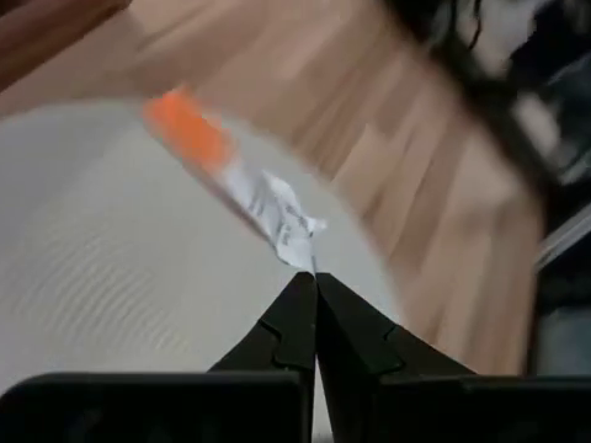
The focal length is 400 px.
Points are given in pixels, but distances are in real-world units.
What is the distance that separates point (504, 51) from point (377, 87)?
27.2 centimetres

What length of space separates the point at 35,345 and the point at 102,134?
0.416 feet

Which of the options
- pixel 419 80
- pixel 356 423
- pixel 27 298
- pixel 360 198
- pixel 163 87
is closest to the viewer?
pixel 356 423

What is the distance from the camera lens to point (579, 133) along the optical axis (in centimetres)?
58.2

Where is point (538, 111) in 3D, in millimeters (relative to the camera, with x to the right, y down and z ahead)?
(358, -162, 595)

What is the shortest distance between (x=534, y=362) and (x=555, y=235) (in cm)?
20.6

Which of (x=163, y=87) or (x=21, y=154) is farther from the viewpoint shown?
(x=163, y=87)

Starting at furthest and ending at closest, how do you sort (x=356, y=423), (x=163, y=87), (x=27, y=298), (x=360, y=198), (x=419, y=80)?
(x=419, y=80), (x=360, y=198), (x=163, y=87), (x=27, y=298), (x=356, y=423)

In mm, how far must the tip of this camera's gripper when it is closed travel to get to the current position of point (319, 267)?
209

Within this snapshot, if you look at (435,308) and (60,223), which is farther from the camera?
(435,308)

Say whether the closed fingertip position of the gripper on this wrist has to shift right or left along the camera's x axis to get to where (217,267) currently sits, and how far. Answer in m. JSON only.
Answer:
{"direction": "left", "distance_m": 0.059}

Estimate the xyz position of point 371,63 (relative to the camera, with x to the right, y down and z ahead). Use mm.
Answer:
(84, -177, 450)

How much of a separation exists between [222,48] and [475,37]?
41.2cm

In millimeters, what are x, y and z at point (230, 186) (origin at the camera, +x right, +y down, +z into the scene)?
(-47, -26, 291)

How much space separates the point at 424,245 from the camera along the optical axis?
0.411 m

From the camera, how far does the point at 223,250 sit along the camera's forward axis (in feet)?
0.890

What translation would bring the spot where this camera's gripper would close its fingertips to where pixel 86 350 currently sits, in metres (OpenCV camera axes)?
(-0.117, 0.048, 0.096)

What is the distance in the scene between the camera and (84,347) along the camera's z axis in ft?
0.674

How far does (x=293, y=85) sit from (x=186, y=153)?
0.138 metres

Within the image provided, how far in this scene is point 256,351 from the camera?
63 millimetres

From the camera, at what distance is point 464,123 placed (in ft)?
1.779

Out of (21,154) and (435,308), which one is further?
(435,308)

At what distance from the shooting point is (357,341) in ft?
0.221

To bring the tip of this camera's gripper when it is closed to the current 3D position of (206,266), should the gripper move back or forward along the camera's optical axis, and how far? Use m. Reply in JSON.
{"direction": "forward", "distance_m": 0.151}

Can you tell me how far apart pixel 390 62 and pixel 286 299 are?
0.457 meters

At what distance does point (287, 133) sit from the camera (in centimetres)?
34.2

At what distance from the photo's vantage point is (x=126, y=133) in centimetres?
25.3
